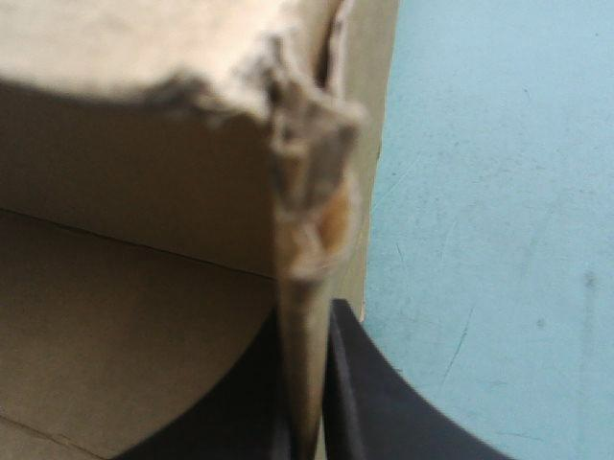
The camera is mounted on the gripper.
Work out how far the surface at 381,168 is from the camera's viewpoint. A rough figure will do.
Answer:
12 in.
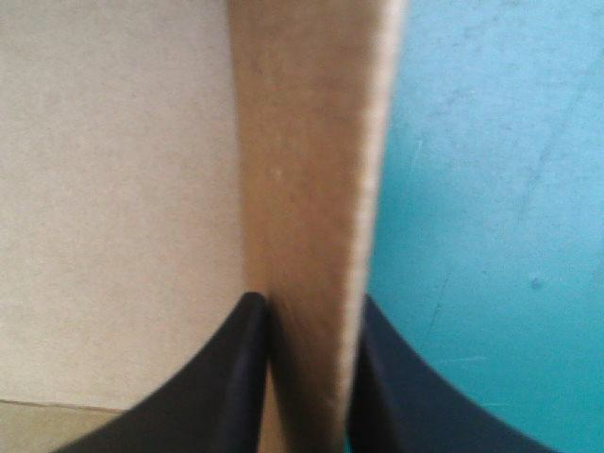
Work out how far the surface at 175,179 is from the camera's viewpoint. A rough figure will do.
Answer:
7 in.
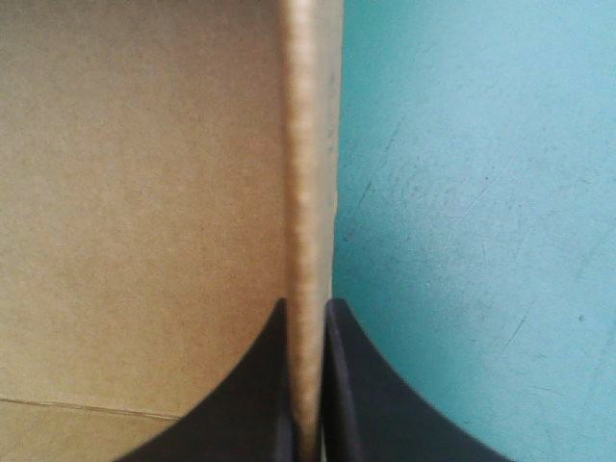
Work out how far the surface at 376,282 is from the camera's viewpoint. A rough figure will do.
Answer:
14 in.
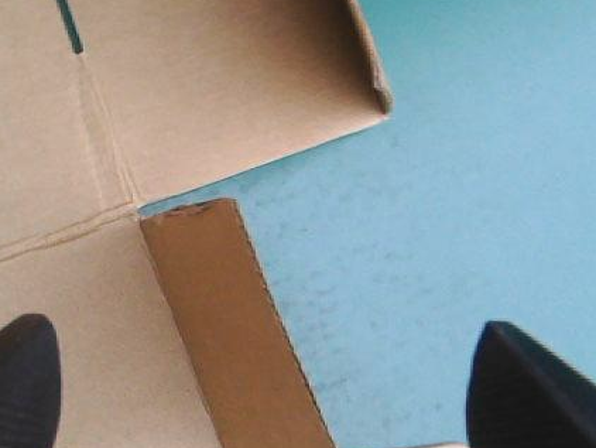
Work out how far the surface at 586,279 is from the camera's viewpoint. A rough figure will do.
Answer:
13 in.
